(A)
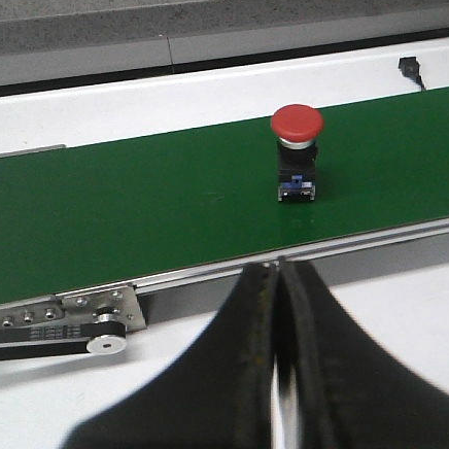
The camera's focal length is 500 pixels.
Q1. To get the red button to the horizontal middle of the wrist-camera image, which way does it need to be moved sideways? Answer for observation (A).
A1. Left

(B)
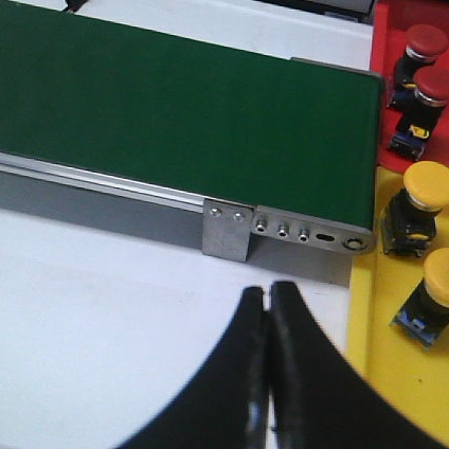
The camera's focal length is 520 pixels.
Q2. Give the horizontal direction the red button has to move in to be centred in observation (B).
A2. Left

